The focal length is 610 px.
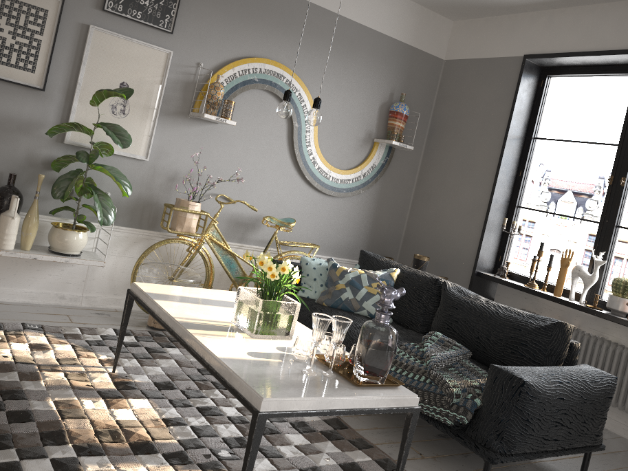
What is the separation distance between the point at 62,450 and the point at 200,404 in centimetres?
81

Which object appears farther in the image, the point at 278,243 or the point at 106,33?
the point at 278,243

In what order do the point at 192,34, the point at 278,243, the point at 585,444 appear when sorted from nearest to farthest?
the point at 585,444 < the point at 192,34 < the point at 278,243

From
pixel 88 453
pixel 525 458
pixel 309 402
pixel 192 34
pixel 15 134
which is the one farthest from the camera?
pixel 192 34

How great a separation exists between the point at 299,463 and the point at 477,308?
150cm

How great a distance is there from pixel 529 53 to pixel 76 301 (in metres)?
3.99

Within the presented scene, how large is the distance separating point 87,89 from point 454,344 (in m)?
2.85

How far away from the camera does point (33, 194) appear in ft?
13.1

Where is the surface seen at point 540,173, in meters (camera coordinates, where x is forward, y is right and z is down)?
(40.66, 15.26, -4.18)

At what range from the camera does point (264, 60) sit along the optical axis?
4.65 meters

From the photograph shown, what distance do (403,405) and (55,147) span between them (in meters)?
2.91

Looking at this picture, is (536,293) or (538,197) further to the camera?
(538,197)

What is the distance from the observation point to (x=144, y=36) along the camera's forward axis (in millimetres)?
4167

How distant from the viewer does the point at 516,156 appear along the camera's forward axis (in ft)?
16.5

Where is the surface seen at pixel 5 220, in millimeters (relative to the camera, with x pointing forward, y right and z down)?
(3686, -1858, -93)

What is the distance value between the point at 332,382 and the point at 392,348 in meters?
0.27

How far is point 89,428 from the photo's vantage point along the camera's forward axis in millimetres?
2586

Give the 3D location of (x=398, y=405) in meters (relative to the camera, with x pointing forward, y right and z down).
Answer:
(2.35, 0.32, 0.64)

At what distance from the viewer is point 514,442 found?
9.18 ft

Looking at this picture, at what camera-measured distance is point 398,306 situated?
4.13m

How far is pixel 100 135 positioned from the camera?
163 inches

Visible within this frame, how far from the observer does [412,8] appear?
5.37 metres

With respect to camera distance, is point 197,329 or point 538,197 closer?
point 197,329
